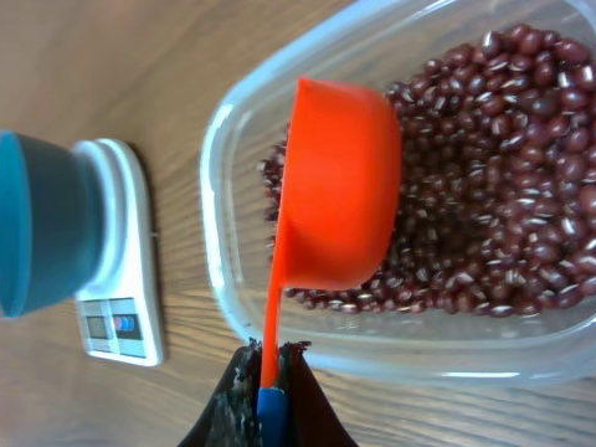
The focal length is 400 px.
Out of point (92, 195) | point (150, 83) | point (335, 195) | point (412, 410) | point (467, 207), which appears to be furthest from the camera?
point (150, 83)

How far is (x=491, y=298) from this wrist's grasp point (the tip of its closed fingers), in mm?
81

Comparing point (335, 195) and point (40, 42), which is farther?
point (40, 42)

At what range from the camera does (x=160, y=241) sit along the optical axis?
359 millimetres

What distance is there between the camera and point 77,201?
32.6cm

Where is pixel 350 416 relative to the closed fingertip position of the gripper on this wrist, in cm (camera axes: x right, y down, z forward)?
(3.3, 7.1, 12.6)

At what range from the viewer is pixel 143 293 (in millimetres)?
342

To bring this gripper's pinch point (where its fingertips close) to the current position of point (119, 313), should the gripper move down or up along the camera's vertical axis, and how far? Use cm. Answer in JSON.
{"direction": "down", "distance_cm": 5.0}

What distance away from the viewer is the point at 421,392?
0.636 feet

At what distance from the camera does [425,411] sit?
0.631 ft

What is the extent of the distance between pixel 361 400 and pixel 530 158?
0.150 m

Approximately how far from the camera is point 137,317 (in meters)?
0.349

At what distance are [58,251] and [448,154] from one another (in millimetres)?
296

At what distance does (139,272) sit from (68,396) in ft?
1.037

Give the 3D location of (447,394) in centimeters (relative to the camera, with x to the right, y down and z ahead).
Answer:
(6.8, 7.8, 18.6)

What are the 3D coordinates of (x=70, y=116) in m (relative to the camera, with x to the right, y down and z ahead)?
(-0.307, -0.145, 0.527)

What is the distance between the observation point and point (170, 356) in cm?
34.7

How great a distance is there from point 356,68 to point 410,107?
0.085ft

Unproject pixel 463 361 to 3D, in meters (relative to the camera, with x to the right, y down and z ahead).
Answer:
(0.045, 0.038, 0.112)

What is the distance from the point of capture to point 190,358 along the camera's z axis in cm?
32.8

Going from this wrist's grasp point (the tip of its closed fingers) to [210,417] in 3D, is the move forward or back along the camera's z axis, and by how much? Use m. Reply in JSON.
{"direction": "back", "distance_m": 0.033}

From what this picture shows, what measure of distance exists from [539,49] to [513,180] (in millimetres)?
40

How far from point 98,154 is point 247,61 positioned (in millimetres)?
175

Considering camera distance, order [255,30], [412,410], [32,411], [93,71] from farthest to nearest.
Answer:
[32,411] → [93,71] → [255,30] → [412,410]

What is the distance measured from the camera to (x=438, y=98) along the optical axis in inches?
5.84

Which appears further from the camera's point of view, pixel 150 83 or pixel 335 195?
pixel 150 83

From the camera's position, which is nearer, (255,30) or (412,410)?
(412,410)
